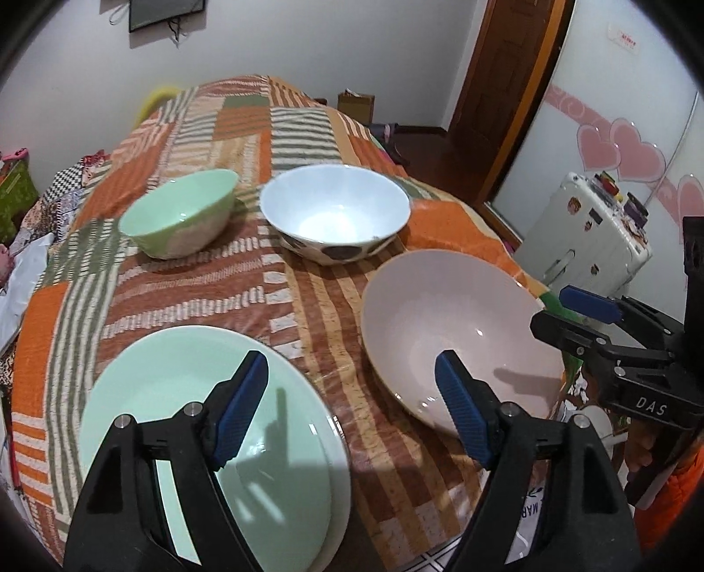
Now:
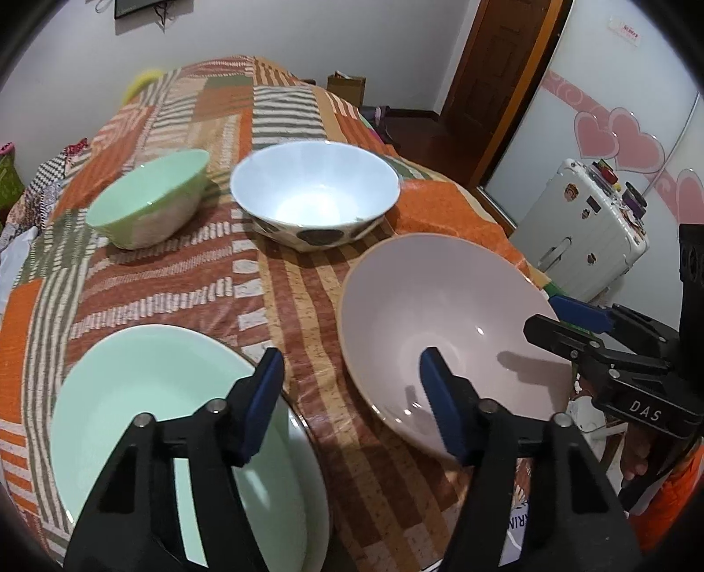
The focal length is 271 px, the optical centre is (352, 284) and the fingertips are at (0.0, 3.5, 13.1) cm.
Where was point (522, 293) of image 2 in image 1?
[521, 303]
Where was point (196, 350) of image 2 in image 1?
[234, 348]
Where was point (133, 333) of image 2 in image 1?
[174, 332]
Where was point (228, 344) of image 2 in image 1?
[261, 343]
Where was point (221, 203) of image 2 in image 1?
[248, 220]
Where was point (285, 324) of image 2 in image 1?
[312, 326]
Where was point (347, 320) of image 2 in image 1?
[368, 322]
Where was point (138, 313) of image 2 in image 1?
[174, 316]
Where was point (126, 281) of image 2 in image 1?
[160, 288]
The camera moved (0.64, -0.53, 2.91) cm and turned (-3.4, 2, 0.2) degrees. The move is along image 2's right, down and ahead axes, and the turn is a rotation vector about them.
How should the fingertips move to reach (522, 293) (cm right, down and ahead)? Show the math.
In image 1: (521, 303)
Lens distortion: too large to triangulate
Depth ≈ 17.6 cm
Right of the camera ≈ 12.8 cm
Down from the camera ≈ 0.7 cm
From the fingertips = (right, down, depth) - fingertips = (12.8, 0.7, 17.6) - (0.0, 3.5, 13.1) = (12.8, -2.8, 4.5) cm
Would the fingertips close on that exact spot? no
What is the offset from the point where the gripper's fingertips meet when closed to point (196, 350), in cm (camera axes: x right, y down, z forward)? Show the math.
In image 1: (234, 348)
Lens distortion: too large to triangulate
Depth ≈ 13.0 cm
Right of the camera ≈ -8.8 cm
Down from the camera ≈ 3.7 cm
From the fingertips = (right, down, depth) - fingertips = (-8.8, 3.7, 13.0) - (0.0, 3.5, 13.1) = (-8.8, 0.2, -0.1) cm
Would the fingertips close on that exact spot? no
